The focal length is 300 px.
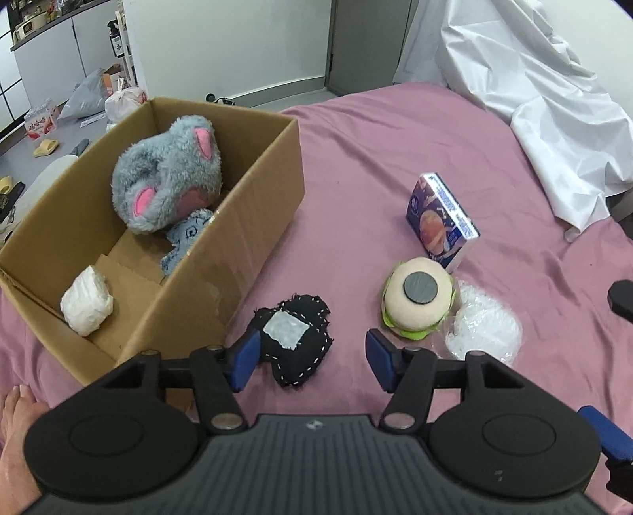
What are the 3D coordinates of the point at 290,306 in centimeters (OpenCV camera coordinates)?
(-1.5, 2.8, 19.9)

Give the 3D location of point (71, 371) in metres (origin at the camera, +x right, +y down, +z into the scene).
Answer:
(-0.103, 0.045, 0.088)

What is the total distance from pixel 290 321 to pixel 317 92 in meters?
1.506

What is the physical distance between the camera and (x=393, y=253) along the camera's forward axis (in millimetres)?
237

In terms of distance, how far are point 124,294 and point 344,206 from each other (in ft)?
0.671

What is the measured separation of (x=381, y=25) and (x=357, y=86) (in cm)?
36.0

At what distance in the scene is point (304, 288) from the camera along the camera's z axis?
0.712 ft

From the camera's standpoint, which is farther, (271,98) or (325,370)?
(271,98)

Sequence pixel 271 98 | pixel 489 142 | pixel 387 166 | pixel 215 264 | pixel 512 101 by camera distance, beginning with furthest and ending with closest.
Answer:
pixel 271 98, pixel 512 101, pixel 489 142, pixel 387 166, pixel 215 264

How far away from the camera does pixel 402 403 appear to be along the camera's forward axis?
0.218ft

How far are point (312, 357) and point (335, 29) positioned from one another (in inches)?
59.96

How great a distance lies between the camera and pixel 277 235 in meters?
0.210

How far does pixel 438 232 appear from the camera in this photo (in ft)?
0.709

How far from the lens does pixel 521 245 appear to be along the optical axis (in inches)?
9.47

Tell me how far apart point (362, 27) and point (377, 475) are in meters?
1.458

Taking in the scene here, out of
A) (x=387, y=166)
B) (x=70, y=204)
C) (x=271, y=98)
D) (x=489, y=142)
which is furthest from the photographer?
(x=271, y=98)

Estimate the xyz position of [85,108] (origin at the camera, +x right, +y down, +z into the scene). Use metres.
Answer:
(-1.361, -0.937, 1.167)

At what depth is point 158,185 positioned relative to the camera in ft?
0.638

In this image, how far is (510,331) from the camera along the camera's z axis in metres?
0.163

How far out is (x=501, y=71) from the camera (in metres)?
0.405

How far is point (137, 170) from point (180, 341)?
140mm

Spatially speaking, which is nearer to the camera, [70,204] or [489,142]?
[70,204]

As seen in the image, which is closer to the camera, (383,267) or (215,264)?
(215,264)
